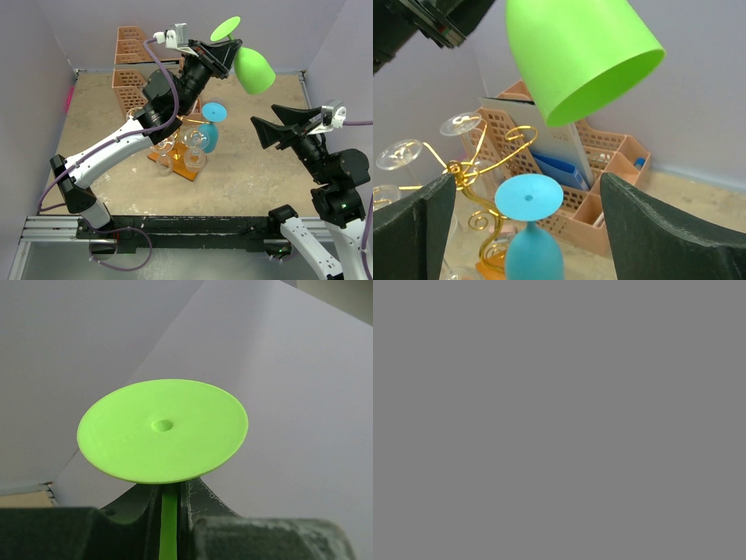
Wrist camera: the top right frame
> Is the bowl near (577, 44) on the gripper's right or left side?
right
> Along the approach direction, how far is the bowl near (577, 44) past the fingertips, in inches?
2
